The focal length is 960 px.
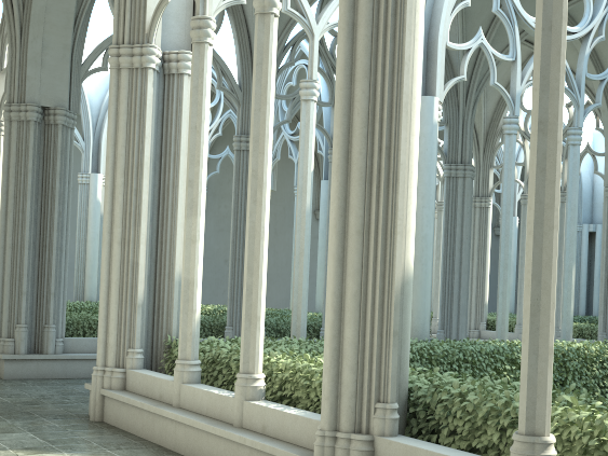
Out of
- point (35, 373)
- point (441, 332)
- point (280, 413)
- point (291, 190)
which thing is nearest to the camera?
point (280, 413)

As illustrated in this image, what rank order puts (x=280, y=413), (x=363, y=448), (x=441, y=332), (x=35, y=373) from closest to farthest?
(x=363, y=448)
(x=280, y=413)
(x=35, y=373)
(x=441, y=332)

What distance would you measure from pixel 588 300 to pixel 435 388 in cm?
2784

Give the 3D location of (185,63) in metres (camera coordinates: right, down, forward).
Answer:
(-1.29, -1.80, 10.60)

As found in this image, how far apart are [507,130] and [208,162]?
57.9 feet

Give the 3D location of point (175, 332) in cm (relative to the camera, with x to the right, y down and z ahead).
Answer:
(-140, 115, 1047)

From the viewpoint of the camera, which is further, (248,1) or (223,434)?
(248,1)

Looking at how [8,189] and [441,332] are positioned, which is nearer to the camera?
[8,189]

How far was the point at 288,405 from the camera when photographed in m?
8.13

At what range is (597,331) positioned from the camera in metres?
21.9

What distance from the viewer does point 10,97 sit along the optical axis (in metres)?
14.5

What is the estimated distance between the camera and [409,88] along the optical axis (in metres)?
6.52

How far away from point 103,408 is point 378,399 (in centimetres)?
485

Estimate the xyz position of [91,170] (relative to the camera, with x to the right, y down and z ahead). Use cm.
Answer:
(-526, -141, 2400)

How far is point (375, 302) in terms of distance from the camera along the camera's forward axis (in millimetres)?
6373

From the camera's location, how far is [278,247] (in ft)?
103

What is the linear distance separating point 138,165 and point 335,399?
4.82 meters

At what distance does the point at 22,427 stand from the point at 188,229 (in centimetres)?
272

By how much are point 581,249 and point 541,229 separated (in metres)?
28.4

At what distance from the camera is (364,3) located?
6.52 metres

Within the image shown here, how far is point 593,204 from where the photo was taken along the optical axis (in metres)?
33.1

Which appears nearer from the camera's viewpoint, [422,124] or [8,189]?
[422,124]

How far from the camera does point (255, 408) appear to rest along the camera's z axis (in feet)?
25.3
